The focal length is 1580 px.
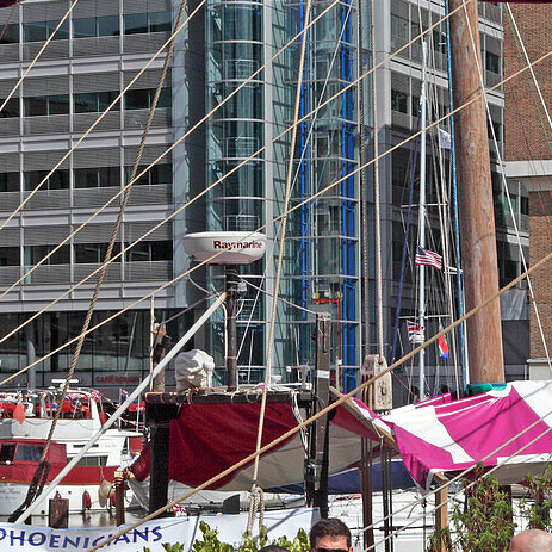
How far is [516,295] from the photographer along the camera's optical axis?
180 ft

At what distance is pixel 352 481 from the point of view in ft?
73.5

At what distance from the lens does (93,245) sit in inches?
2274

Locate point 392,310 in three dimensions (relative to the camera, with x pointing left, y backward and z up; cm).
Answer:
(-433, -5844, -128)

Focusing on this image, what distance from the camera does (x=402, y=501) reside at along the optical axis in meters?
24.8

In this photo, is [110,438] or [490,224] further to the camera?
[110,438]

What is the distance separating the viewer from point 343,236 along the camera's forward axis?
178 feet

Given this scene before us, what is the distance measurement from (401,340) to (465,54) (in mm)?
45472

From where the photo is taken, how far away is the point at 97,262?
59.8 meters

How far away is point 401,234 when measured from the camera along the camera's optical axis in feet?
201

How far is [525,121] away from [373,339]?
14.4 metres

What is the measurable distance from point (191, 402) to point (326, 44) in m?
40.2

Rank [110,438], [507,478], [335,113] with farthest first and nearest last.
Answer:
[335,113] → [110,438] → [507,478]

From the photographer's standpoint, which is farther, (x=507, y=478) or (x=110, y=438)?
(x=110, y=438)

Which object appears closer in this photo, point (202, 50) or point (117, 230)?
point (117, 230)

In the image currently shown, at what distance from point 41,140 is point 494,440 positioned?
158 feet

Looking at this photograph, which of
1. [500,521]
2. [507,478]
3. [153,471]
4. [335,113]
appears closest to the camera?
[500,521]

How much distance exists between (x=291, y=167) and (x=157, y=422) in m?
2.39

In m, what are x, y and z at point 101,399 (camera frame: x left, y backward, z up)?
(5.02, -46.17, -3.60)

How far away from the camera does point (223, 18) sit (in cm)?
5574

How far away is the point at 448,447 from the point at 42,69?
158 feet

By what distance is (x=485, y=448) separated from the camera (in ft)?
39.0

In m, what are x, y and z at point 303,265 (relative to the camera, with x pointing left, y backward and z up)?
(-0.96, -55.11, 0.37)
